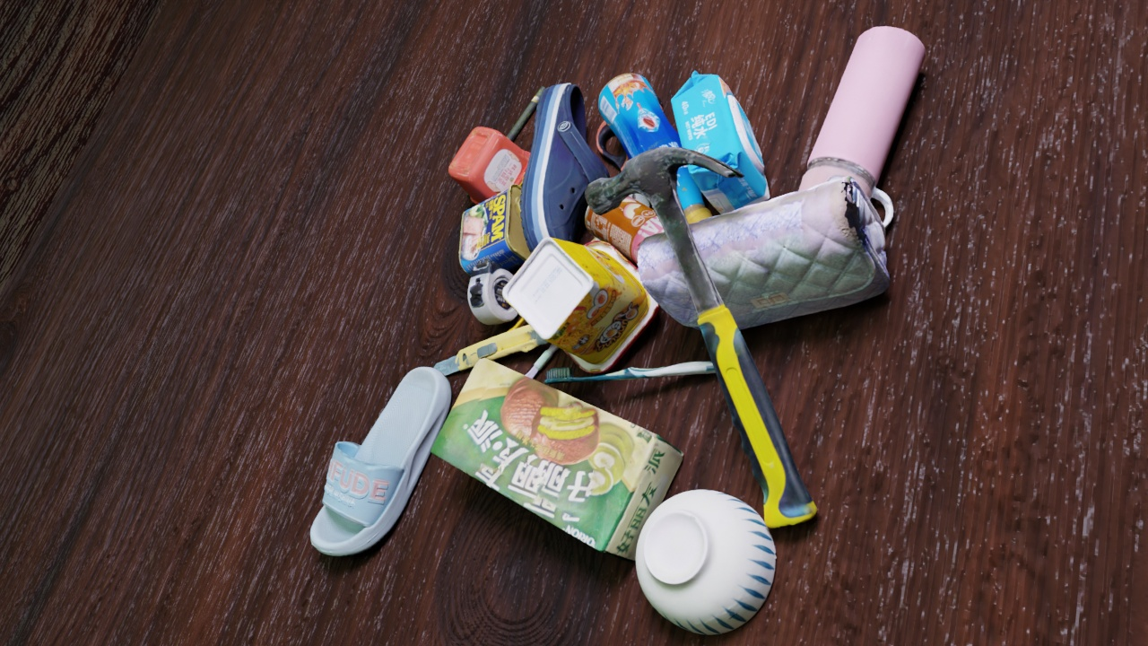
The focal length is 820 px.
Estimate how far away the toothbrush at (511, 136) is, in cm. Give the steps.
Opposite edges: (544, 89), (486, 185)
Actual size across the view ≈ 15.3 cm
Size in pixels = sqrt((544 - 486)^2 + (185 - 89)^2) = 112 px
Distance = focal length * actual size / size in pixels = 820 * 15.3 / 112 = 112.0 cm
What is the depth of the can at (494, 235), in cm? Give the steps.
Opposite edges: (513, 185), (513, 271)
Actual size across the view ≈ 10.7 cm
Size in pixels = 271 - 185 = 86 px
Distance = focal length * actual size / size in pixels = 820 * 10.7 / 86 = 102.0 cm
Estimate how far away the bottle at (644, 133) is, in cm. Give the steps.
Opposite edges: (614, 77), (693, 223)
Actual size across the view ≈ 18.1 cm
Size in pixels = sqrt((693 - 614)^2 + (223 - 77)^2) = 166 px
Distance = focal length * actual size / size in pixels = 820 * 18.1 / 166 = 89.4 cm
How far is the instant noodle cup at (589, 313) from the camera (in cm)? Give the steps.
Opposite edges: (530, 253), (634, 340)
Actual size across the view ≈ 13.4 cm
Size in pixels = sqrt((634 - 530)^2 + (340 - 253)^2) = 136 px
Distance = focal length * actual size / size in pixels = 820 * 13.4 / 136 = 80.8 cm
